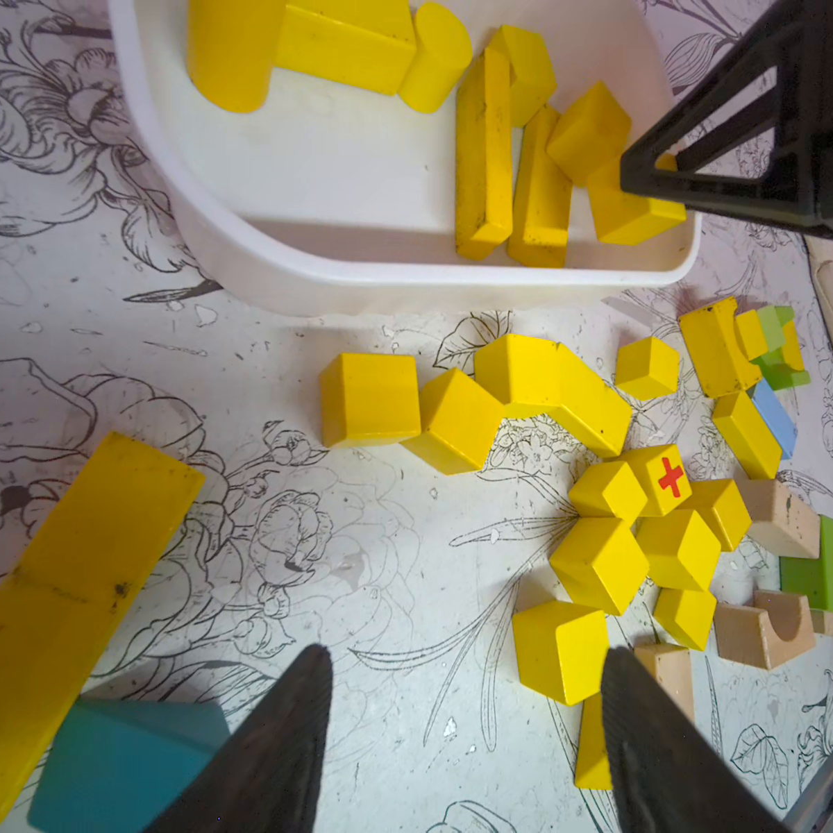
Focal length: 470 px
In the wrist camera view, aligning the jaws with the teal block at pixel <130, 758> takes a move of nine centimetres to the left and five centimetres down.
In the pointing direction, the distance still to close between the jaws and the teal block at pixel <130, 758> is one centimetre.
The sideways correction needed to align the end effector with the flat yellow plank at pixel <30, 619> is twelve centimetres to the left.
The approach depth from the fingertips to the red cross at pixel <668, 477> is about fourteen centimetres.
Measured against the claw, the red cross at pixel <668, 477> lies right.
